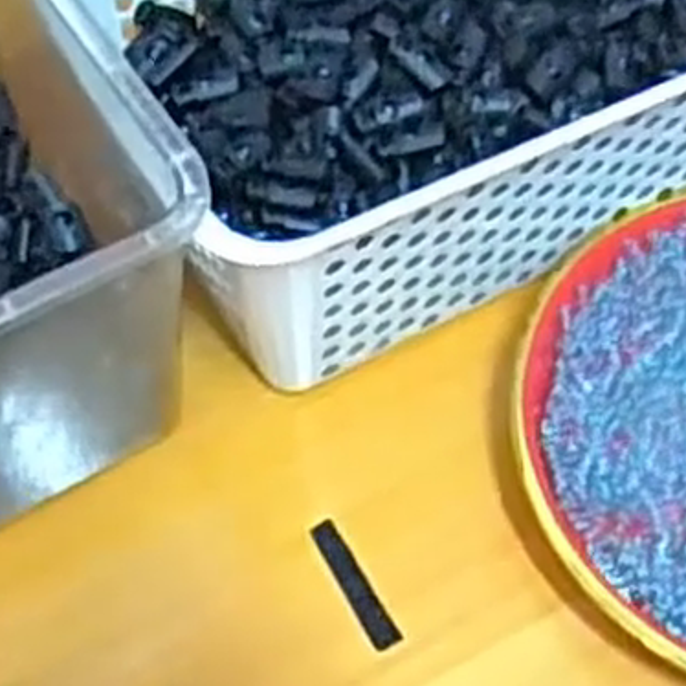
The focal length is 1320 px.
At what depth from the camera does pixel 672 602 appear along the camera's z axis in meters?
0.459

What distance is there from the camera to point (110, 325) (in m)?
0.512

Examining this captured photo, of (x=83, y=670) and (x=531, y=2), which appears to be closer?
(x=83, y=670)

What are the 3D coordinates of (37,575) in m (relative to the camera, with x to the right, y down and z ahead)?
(-0.110, 0.083, 0.489)

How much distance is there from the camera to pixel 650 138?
1.620 feet

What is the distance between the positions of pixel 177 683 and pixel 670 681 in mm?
171

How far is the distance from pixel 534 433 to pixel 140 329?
0.511 feet

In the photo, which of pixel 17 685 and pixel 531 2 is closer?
pixel 17 685

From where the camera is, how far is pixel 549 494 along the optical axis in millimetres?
480

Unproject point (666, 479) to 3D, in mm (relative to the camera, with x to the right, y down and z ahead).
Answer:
(121, 51, 488)

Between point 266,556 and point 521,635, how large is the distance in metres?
0.097

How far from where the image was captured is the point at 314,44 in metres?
0.550

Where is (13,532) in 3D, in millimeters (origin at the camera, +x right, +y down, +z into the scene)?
(-121, 70, 501)

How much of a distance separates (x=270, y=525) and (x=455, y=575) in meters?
0.071

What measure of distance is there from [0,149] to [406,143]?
0.579ft

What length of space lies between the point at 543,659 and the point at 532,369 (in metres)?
0.109

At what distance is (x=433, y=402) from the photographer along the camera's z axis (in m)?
0.519

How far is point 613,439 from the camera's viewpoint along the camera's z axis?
497 millimetres

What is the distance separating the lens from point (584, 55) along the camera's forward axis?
533mm

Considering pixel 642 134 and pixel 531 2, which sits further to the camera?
pixel 531 2

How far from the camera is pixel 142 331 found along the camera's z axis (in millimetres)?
514
